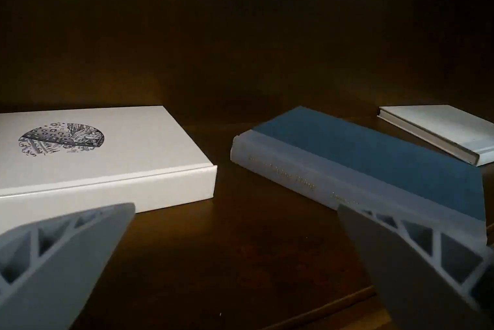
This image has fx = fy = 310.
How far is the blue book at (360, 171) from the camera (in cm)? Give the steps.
True size ~ 24.1 cm
Endpoints: (243, 132), (485, 213)
Apparent size = sqrt((485 - 243)**2 + (213 - 132)**2) = 255 px
Distance from the camera = focal length * true size / apparent size = 310 * 24.1 / 255 = 29.3 cm
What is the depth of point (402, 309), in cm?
7.4
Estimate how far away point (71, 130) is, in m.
0.294
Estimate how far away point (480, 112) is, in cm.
61.8
